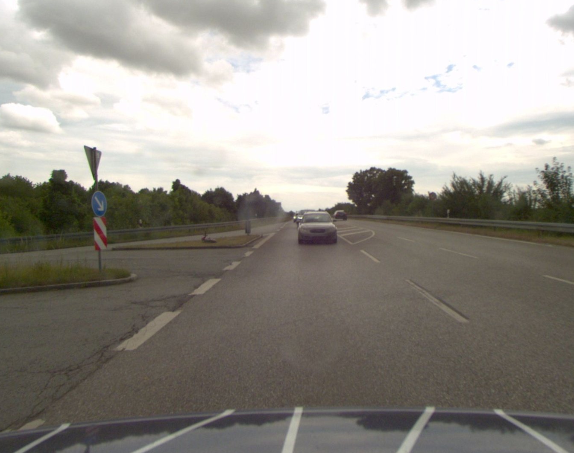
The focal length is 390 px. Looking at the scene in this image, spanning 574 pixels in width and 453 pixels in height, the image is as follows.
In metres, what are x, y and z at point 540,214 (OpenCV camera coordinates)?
(13.06, -0.63, 19.50)

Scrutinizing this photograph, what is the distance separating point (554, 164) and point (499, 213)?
18.1ft

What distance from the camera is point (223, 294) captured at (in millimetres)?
8005

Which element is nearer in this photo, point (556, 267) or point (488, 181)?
point (556, 267)

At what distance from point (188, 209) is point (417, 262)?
4041 cm

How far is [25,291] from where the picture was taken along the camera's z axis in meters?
8.06

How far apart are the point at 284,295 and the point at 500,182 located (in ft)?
80.0

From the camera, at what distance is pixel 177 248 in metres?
17.1

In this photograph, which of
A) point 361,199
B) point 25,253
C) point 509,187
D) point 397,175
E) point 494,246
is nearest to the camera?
point 494,246

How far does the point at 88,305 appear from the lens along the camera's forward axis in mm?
7397

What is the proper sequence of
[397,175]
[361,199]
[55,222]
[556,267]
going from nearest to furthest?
[556,267] < [55,222] < [397,175] < [361,199]

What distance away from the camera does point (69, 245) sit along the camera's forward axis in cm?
2197

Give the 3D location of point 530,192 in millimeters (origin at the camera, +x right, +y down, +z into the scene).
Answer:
(13623, -1911, 21208)

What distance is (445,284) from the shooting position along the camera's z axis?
8104mm

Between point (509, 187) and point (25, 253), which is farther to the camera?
point (509, 187)

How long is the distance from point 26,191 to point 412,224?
7371 centimetres

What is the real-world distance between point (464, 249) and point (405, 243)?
325 centimetres

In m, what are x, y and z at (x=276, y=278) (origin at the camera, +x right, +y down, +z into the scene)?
(-0.22, 1.28, 9.64)

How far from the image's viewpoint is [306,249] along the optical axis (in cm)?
1620

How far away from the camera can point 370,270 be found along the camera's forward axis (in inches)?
408

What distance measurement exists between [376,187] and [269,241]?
50.0m

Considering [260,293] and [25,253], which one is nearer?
[260,293]

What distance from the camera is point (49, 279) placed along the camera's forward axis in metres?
8.82
